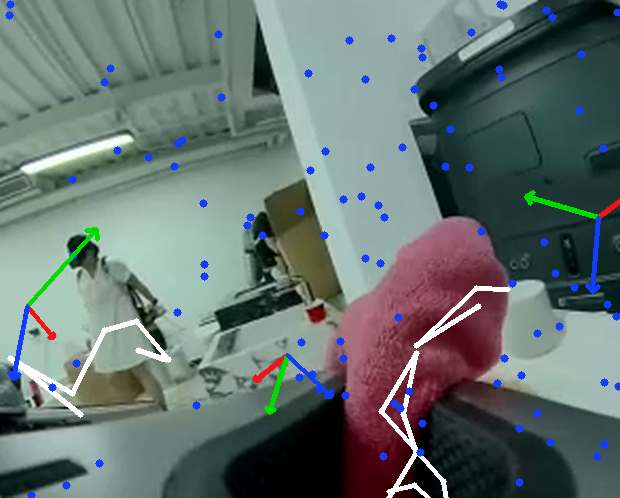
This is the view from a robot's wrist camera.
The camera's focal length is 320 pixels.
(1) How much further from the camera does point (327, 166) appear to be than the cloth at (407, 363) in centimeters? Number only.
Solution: 60.3
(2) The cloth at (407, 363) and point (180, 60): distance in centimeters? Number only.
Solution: 333.1
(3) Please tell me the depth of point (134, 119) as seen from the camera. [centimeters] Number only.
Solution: 326.1
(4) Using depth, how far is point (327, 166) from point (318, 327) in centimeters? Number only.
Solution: 52.5
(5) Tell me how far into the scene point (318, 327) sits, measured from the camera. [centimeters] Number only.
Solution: 99.8
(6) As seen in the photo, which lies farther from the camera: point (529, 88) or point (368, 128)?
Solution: point (368, 128)
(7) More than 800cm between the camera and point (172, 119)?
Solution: No
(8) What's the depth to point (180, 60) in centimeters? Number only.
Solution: 263.8
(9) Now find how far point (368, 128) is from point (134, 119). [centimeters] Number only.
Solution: 348.9
